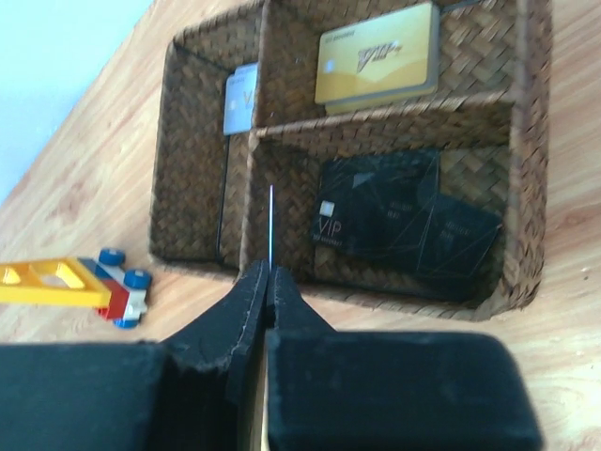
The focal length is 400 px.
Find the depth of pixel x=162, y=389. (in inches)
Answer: 1.4 inches.
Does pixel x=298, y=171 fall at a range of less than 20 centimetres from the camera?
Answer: No.
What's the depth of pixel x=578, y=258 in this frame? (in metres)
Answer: 0.213 metres.
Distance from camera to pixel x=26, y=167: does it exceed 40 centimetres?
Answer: Yes.
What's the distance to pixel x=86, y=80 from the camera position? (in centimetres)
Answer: 57.1 centimetres.
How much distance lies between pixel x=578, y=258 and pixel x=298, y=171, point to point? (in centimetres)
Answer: 17.4 centimetres.
